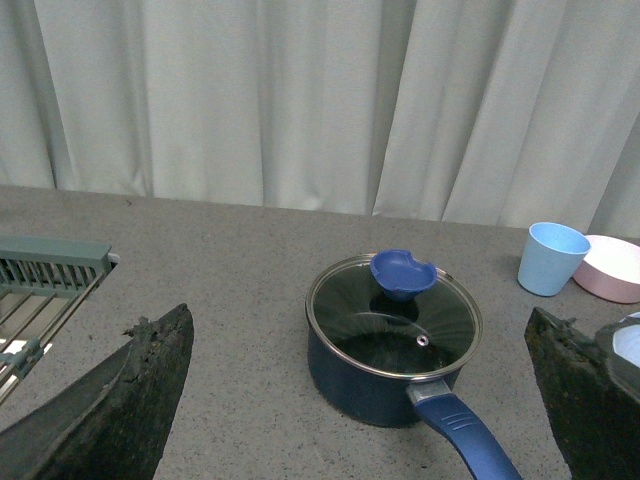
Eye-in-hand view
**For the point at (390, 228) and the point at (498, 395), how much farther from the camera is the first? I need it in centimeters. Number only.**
27.5

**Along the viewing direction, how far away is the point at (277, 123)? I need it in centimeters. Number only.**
64.8

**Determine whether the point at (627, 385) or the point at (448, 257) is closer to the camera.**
point at (627, 385)

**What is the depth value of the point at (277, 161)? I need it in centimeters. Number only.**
68.5

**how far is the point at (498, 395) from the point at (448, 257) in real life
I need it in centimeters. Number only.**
25.5

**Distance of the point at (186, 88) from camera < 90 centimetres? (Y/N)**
Y.

